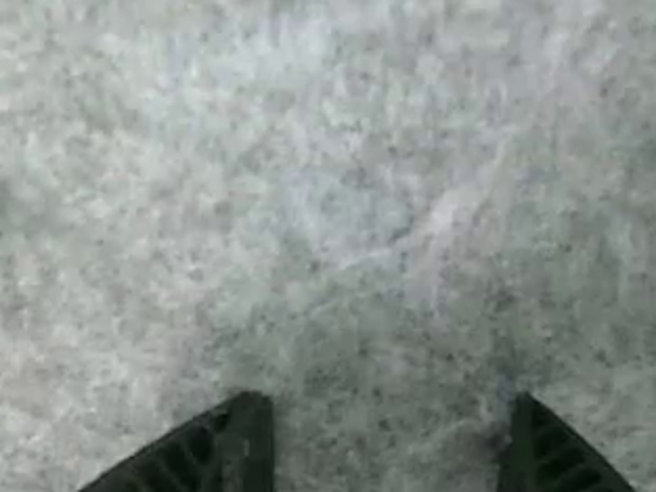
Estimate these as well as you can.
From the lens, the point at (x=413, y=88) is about 10 centimetres away.
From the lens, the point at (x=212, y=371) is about 11 centimetres away.
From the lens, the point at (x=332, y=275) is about 11 centimetres away.
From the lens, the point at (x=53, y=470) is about 11 centimetres away.
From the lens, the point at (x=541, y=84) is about 10 centimetres away.
